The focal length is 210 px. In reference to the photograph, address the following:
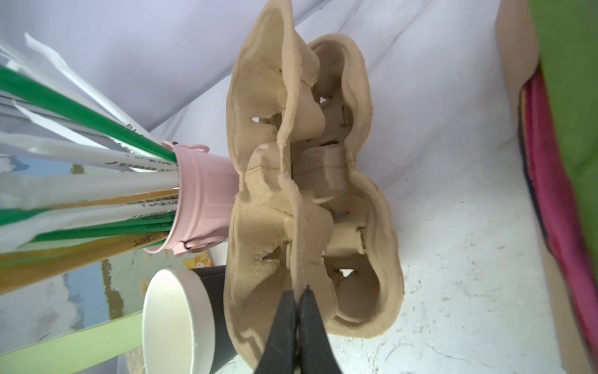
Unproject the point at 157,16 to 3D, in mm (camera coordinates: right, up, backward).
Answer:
(-186, 207, -283)

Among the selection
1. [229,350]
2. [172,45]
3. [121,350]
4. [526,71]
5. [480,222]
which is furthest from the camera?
[172,45]

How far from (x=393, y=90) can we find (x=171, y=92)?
44.0cm

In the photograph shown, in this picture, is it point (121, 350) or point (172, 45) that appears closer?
point (121, 350)

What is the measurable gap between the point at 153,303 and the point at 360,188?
19.9cm

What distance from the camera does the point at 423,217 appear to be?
0.162m

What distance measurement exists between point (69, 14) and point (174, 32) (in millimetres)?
126

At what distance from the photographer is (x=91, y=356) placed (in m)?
0.231

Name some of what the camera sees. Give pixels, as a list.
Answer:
- tan moulded-pulp cup carrier (356, 210)

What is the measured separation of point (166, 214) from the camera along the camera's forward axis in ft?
0.504

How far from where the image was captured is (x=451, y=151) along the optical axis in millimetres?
156

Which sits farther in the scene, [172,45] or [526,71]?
[172,45]

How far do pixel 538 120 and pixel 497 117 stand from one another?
47 mm

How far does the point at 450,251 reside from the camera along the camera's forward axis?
15.0 cm

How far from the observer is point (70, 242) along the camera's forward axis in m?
0.106

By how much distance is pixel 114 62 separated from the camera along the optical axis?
0.359 metres

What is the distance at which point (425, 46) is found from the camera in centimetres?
17.3

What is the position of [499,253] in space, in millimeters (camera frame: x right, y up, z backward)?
(131, -43, -135)
